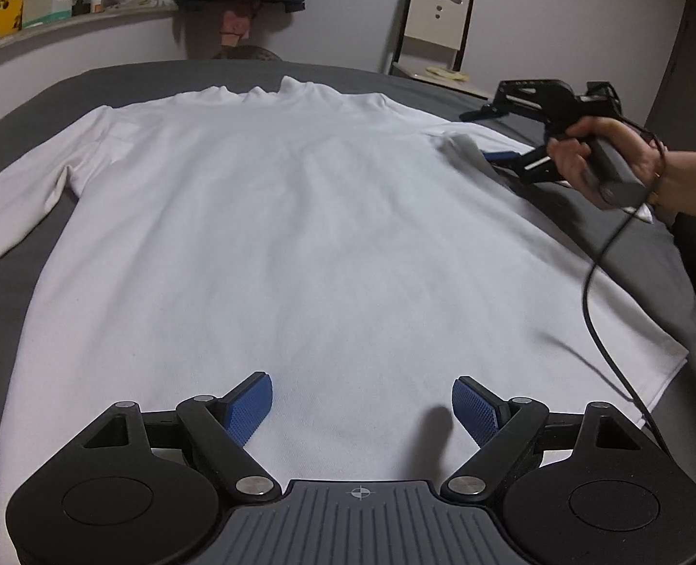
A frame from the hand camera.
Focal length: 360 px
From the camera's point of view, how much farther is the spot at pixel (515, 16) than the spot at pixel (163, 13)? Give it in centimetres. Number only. 50.6
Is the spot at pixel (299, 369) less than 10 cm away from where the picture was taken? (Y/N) N.
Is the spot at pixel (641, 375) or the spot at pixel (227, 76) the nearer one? spot at pixel (641, 375)
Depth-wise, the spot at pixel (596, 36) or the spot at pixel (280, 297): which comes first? spot at pixel (280, 297)
